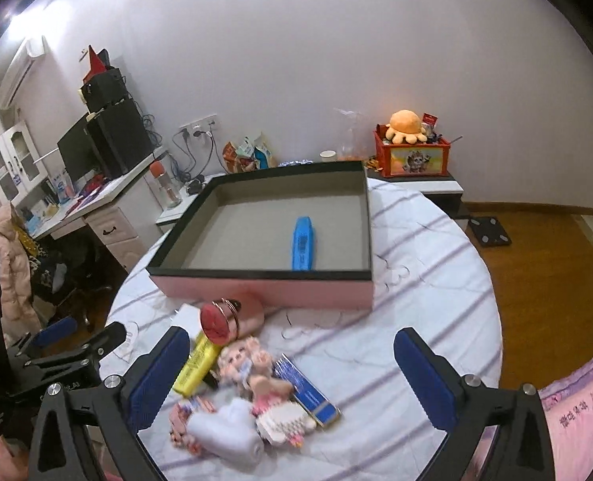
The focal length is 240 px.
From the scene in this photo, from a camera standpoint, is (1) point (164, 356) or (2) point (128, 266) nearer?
(1) point (164, 356)

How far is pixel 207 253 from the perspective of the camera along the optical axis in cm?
36.2

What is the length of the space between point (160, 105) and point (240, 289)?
1344 mm

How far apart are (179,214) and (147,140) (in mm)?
506

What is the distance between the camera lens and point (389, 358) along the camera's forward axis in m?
0.194

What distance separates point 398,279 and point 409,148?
87.6 cm

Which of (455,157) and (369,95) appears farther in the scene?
(455,157)

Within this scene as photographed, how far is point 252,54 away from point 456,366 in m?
1.279

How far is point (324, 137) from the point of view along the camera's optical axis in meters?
1.157

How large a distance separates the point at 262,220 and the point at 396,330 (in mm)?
264

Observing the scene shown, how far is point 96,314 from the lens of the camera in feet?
4.313

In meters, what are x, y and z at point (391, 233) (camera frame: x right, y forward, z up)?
(0.128, 0.315, 0.010)

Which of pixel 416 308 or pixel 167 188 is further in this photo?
pixel 167 188

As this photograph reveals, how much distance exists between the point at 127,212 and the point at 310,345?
1090 mm

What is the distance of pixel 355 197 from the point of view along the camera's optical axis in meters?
0.391

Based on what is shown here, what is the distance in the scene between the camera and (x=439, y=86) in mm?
868

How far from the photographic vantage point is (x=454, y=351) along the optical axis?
179 millimetres

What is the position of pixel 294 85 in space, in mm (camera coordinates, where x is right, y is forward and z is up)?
(-4, 991, 735)

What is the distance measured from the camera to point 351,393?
0.178 metres

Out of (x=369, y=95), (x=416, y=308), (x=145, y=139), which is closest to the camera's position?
(x=416, y=308)

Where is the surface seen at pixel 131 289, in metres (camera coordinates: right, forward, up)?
(-0.280, 0.341, -0.077)

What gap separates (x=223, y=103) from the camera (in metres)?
1.069

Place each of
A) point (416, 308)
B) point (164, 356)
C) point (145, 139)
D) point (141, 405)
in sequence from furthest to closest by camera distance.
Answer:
1. point (145, 139)
2. point (416, 308)
3. point (164, 356)
4. point (141, 405)
